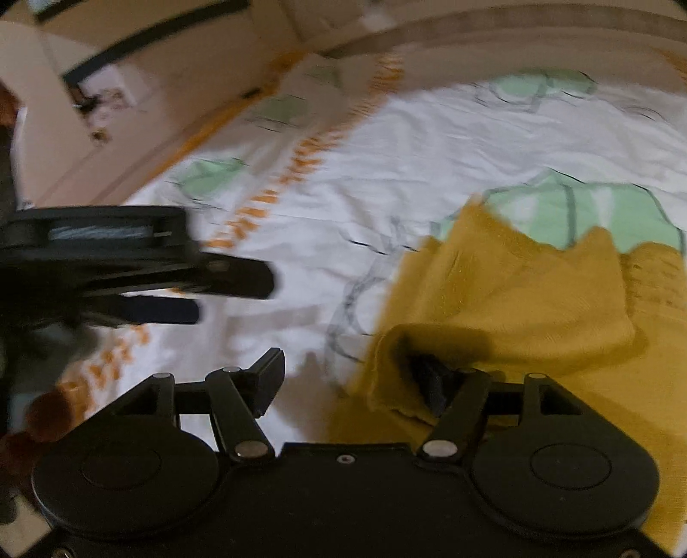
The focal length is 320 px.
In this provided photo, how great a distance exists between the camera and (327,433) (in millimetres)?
166

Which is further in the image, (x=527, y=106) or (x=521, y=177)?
(x=527, y=106)

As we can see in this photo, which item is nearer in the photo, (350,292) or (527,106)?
(350,292)

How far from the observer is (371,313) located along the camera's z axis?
8.94 inches

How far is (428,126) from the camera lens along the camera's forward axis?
1.433ft

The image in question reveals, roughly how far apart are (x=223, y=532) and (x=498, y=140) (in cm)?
42.6

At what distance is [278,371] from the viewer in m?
0.123

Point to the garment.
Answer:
(523,296)

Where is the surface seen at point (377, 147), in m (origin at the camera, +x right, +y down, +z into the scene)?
(0.044, -0.201, 0.444)

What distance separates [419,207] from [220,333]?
222 mm

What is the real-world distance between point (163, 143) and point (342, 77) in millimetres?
524

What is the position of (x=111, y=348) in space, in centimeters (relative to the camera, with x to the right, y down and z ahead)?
(-31.4, 8.7, 33.7)

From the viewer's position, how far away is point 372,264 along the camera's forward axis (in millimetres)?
271

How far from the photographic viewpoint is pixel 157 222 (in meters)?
0.079

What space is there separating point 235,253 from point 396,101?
469mm

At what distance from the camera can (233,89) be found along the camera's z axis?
82.0cm

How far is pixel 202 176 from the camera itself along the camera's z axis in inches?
21.81

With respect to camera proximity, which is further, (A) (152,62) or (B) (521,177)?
(A) (152,62)
